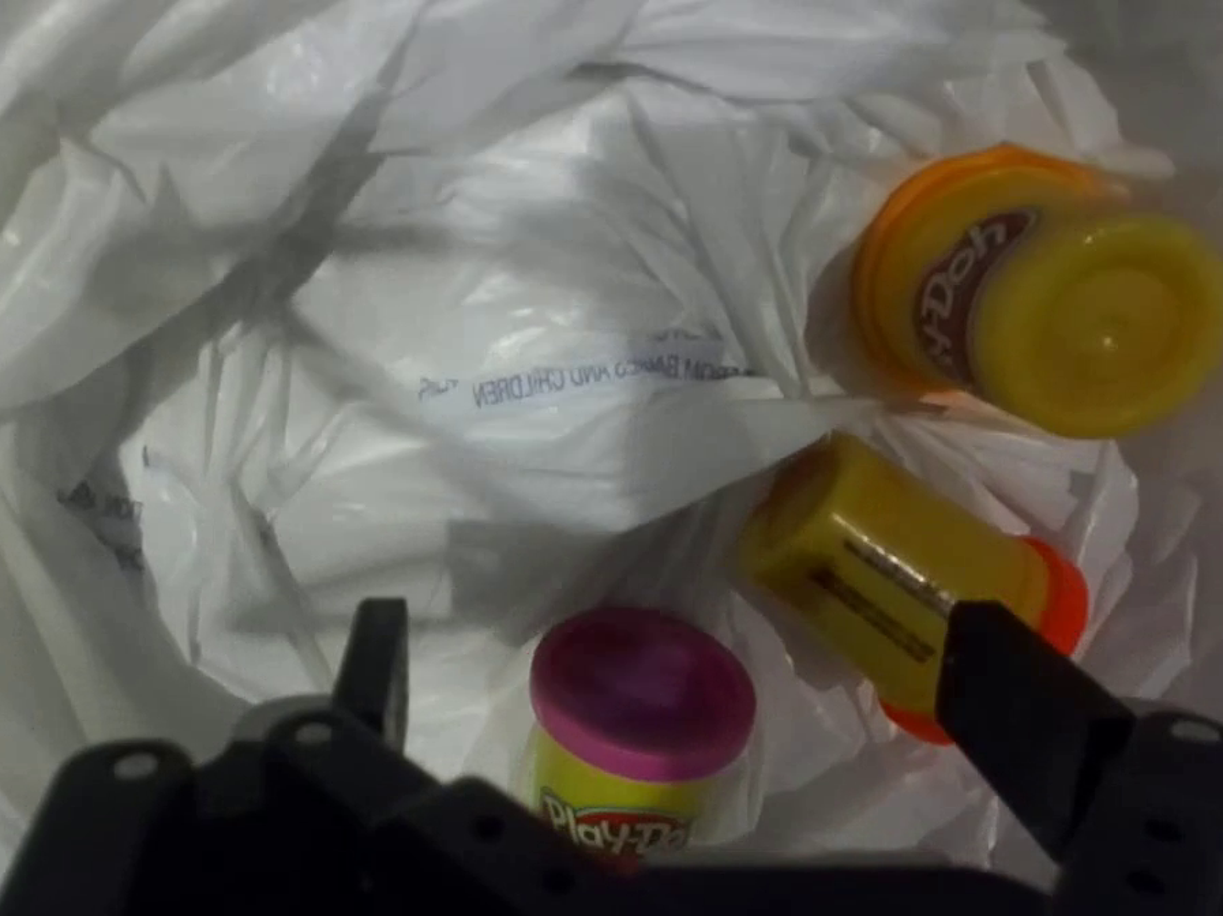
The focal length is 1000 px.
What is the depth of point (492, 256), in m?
0.21
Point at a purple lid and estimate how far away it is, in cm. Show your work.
Position in the image: (640, 690)
Edges: (533, 659), (750, 731)
Size in pixels = √((750 − 533)² + (731 − 659)²) = 229 px
Real size ≈ 5.0 cm
Distance = focal length × real size / size in pixels = 1000 × 5.0 / 229 = 21.8 cm
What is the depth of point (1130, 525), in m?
0.23
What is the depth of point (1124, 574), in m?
0.23
